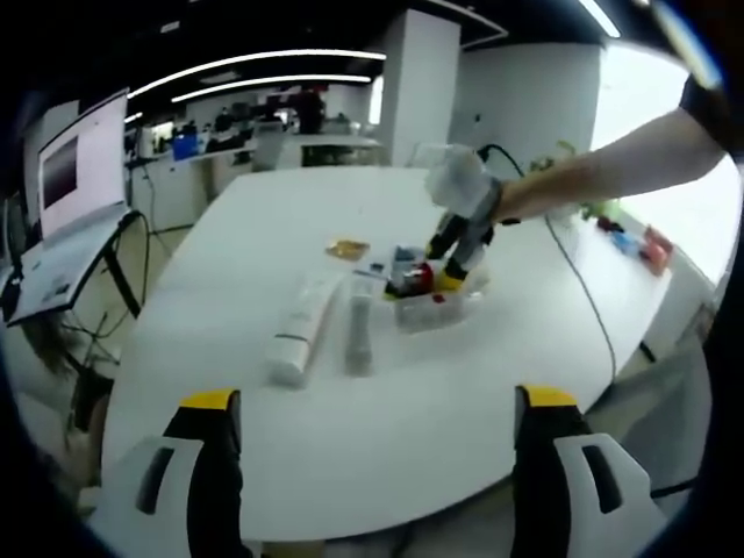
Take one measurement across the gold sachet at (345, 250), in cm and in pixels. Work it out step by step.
Actual span ≈ 7.7 cm
Endpoints: (326, 250), (367, 250)
Apparent span = 367 - 326 = 41 px
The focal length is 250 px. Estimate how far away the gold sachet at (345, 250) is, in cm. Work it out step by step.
Distance = focal length × actual span / apparent span = 250 × 7.7 / 41 = 47.0 cm
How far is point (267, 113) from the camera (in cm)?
370.3
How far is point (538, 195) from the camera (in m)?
0.234
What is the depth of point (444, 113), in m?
2.517
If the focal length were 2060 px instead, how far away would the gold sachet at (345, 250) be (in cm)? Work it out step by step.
Distance = focal length × actual span / apparent span = 2060 × 7.7 / 41 = 386.9 cm
